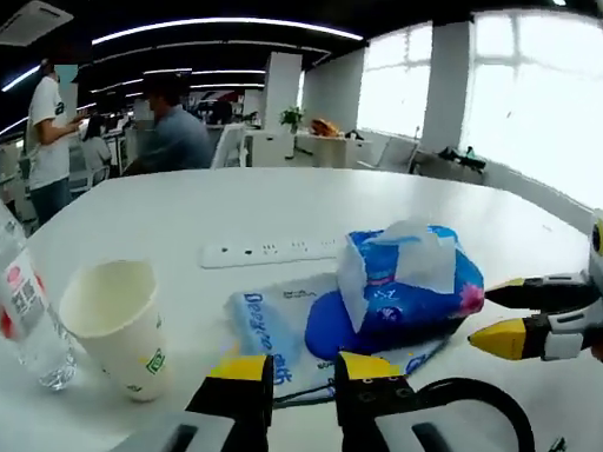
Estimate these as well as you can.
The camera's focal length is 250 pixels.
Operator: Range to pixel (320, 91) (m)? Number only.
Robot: 5.362
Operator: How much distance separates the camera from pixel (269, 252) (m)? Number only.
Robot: 0.332
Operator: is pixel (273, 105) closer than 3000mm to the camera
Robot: no
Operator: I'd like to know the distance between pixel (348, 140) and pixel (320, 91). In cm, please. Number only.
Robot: 320.4
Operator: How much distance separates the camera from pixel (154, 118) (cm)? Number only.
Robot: 114.2
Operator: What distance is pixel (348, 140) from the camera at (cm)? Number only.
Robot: 299.8
